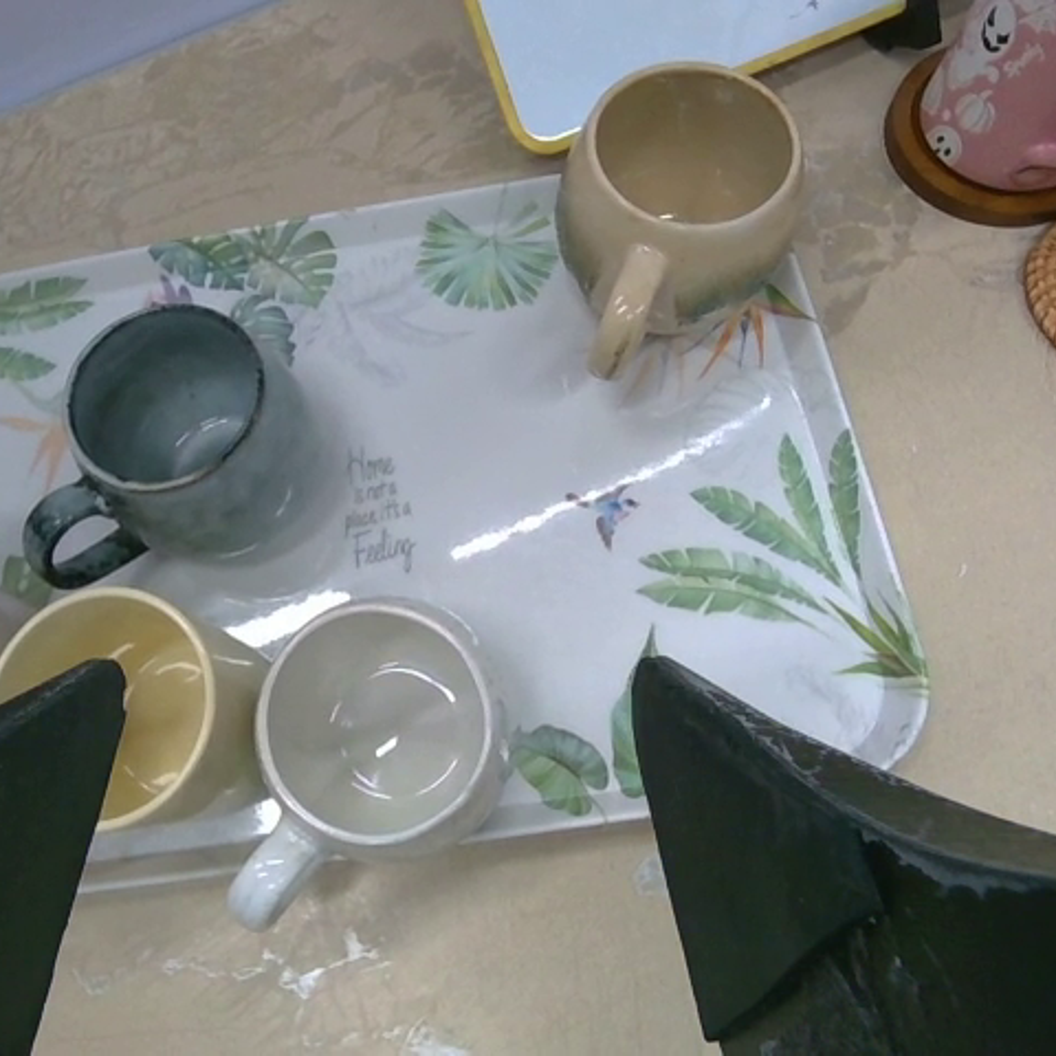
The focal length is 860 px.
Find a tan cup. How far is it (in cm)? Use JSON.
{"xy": [683, 181], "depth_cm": 39.8}
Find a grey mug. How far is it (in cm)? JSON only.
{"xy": [194, 438], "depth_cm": 40.1}
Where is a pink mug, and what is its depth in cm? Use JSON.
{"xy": [1019, 97], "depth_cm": 36.7}
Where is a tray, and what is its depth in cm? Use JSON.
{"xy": [683, 511], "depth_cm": 38.2}
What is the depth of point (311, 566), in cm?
38.8
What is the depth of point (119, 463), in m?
0.354
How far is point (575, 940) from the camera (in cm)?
33.7
